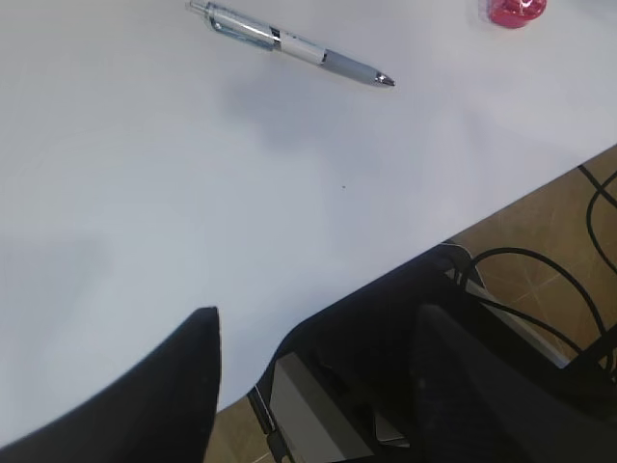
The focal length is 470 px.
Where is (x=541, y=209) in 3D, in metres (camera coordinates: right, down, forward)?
(0.613, -0.017, 1.263)

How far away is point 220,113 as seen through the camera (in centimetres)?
32.2

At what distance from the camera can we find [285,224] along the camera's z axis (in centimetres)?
32.9

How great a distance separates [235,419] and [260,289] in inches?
34.83

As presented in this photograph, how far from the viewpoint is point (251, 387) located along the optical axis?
0.319m

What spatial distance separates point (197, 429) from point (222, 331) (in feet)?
0.734

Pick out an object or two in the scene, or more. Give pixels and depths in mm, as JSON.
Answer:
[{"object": "tabletop", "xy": [194, 193], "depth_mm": 317}]

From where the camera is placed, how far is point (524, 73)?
37.4cm

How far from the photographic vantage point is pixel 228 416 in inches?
42.96

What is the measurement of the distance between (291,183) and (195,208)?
6.8 centimetres

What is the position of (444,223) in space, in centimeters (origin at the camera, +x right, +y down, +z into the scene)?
(10.1, 0.5, 35.5)

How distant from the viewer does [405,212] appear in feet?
1.144

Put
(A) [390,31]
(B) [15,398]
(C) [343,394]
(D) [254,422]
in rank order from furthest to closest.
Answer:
(D) [254,422] → (C) [343,394] → (A) [390,31] → (B) [15,398]

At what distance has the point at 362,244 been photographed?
1.117 feet

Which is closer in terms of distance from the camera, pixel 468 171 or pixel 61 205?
pixel 61 205

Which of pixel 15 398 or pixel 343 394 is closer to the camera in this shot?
pixel 15 398

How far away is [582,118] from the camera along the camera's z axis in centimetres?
38.4

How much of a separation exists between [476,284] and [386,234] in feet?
2.752
